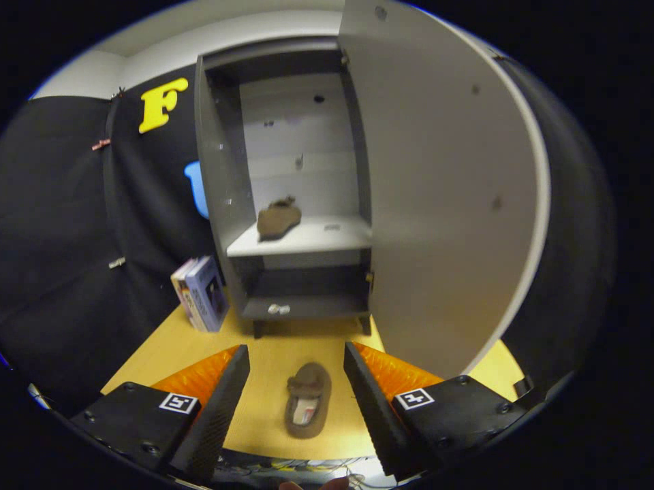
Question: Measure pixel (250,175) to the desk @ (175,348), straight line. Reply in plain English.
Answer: The estimated distance from the desk @ (175,348) to pixel (250,175) is 692 mm.

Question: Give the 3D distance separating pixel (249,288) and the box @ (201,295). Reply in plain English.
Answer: From pixel (249,288) to the box @ (201,295) it is 141 mm.

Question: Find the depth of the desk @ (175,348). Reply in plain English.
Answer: Seen from the camera, the desk @ (175,348) lies at a depth of 503 mm.

